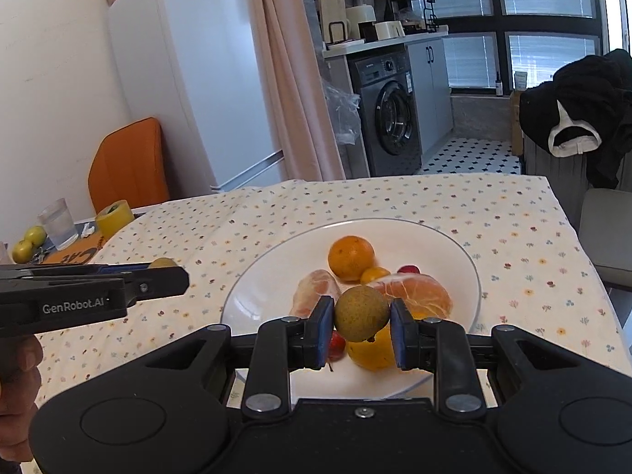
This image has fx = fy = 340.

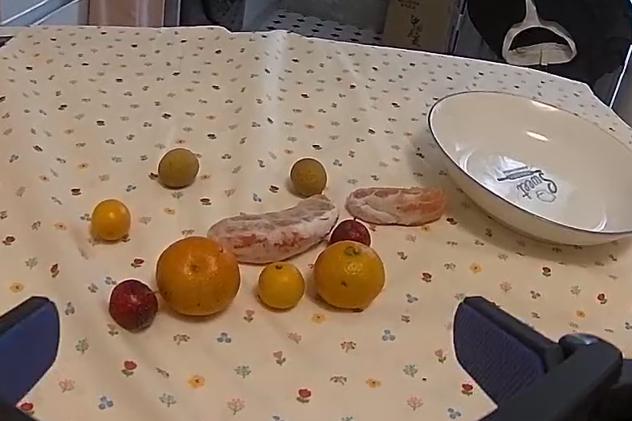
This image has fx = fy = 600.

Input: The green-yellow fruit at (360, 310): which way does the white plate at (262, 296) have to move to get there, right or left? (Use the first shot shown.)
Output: Right.
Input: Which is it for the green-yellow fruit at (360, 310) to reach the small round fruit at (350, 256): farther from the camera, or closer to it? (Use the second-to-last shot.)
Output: Farther.
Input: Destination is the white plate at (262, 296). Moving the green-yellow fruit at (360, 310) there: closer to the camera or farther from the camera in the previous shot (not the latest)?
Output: Farther.
